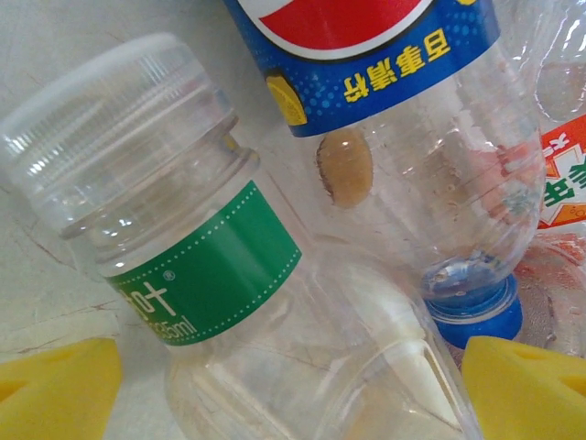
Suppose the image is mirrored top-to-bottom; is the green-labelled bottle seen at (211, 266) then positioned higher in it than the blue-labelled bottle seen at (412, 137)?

yes

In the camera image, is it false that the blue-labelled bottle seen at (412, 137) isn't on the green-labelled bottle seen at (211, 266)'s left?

no

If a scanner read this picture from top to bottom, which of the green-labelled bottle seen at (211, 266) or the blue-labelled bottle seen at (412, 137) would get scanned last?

the green-labelled bottle

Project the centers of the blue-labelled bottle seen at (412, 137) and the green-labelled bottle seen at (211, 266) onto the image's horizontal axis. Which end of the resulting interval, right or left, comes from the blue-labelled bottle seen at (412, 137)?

right

